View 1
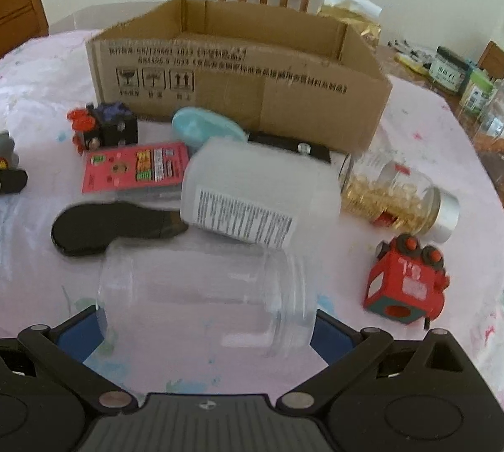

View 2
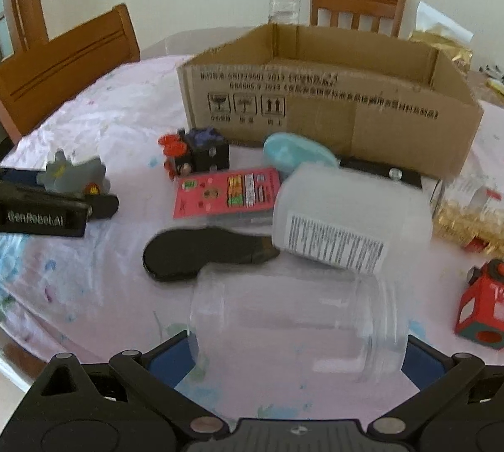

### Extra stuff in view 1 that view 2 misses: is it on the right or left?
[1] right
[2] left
[1] right

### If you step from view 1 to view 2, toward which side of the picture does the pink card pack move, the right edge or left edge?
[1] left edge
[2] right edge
[2] right edge

